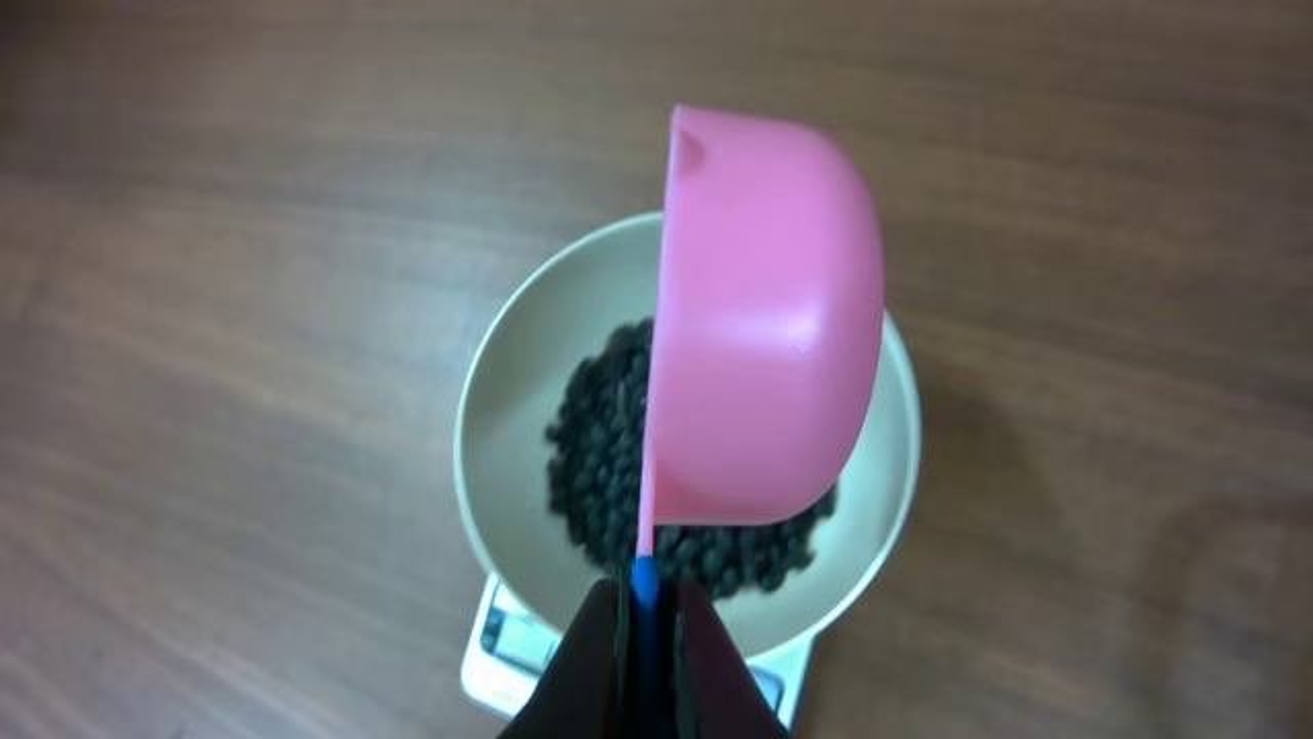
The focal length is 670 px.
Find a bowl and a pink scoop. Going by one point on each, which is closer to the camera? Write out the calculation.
Bowl: pixel (589, 290), depth ≈ 28.1 cm
Pink scoop: pixel (772, 263), depth ≈ 8.9 cm
Comparison: 8.9 < 28.1
Closer to the camera: pink scoop
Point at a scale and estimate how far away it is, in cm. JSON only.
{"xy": [513, 643], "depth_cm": 31.4}
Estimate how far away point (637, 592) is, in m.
0.09
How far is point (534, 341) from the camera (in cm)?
28.1
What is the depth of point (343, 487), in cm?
38.2
